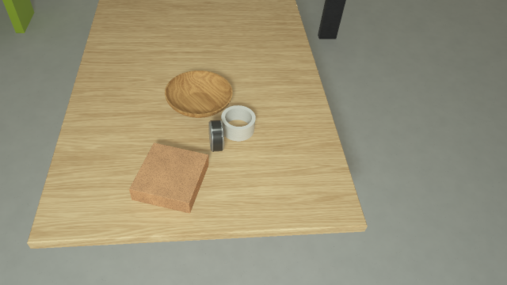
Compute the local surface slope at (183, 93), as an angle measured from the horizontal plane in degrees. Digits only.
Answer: 28
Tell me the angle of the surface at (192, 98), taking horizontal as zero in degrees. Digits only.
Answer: 1
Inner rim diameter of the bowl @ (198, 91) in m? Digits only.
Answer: 0.191
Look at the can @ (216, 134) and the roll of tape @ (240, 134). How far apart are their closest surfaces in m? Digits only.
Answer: 0.008
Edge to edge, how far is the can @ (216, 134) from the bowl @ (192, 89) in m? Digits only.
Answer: 0.035
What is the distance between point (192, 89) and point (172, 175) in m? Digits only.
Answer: 0.367
